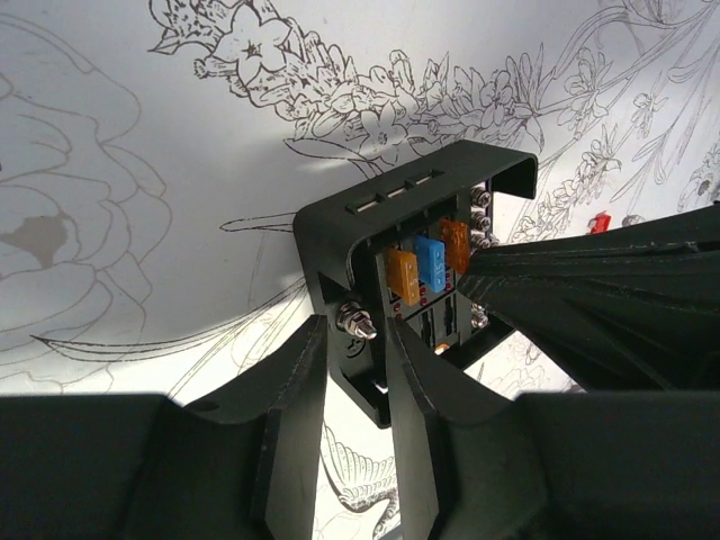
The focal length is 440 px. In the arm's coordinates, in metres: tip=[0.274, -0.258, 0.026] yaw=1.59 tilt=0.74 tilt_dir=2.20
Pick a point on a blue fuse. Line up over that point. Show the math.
Blue fuse: at (429, 250)
Spot straight below the gripper: (329, 314)
Error right in the image ~ 0.027 m
Error up in the image ~ 0.024 m
Image right, in the arm's axes = (cos(yaw), sin(yaw)) = (cos(1.59), sin(1.59)) = (-0.019, 1.000)
Image up, in the arm's axes = (-sin(yaw), cos(yaw)) = (-1.000, -0.019)
Move = error right * image right + error up * image up = 0.027 * (-0.019, 1.000) + 0.024 * (-1.000, -0.019) = (-0.025, 0.027) m
Target = tip + move = (0.274, -0.258) + (-0.025, 0.027) = (0.249, -0.231) m
Length of the move = sqrt((-0.025)**2 + 0.027**2) = 0.037 m
Already lined up (within 0.02 m)? 0.037 >= 0.02, so no
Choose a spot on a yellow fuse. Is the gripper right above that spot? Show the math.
Yellow fuse: at (403, 281)
Spot straight below the gripper: (329, 314)
Error right in the image ~ 0.016 m
Error up in the image ~ 0.016 m
Image right, in the arm's axes = (cos(yaw), sin(yaw)) = (cos(1.59), sin(1.59)) = (-0.019, 1.000)
Image up, in the arm's axes = (-sin(yaw), cos(yaw)) = (-1.000, -0.019)
Move = error right * image right + error up * image up = 0.016 * (-0.019, 1.000) + 0.016 * (-1.000, -0.019) = (-0.016, 0.016) m
Target = tip + move = (0.274, -0.258) + (-0.016, 0.016) = (0.258, -0.242) m
Length of the move = sqrt((-0.016)**2 + 0.016**2) = 0.023 m
Lined up (within 0.02 m)? 0.023 >= 0.02, so no
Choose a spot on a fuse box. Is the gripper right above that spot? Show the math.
Fuse box: at (386, 246)
Spot straight below the gripper: (329, 314)
Error right in the image ~ 0.015 m
Error up in the image ~ 0.027 m
Image right, in the arm's axes = (cos(yaw), sin(yaw)) = (cos(1.59), sin(1.59)) = (-0.019, 1.000)
Image up, in the arm's axes = (-sin(yaw), cos(yaw)) = (-1.000, -0.019)
Move = error right * image right + error up * image up = 0.015 * (-0.019, 1.000) + 0.027 * (-1.000, -0.019) = (-0.027, 0.014) m
Target = tip + move = (0.274, -0.258) + (-0.027, 0.014) = (0.247, -0.244) m
Length of the move = sqrt((-0.027)**2 + 0.014**2) = 0.030 m
Lined up (within 0.02 m)? 0.030 >= 0.02, so no
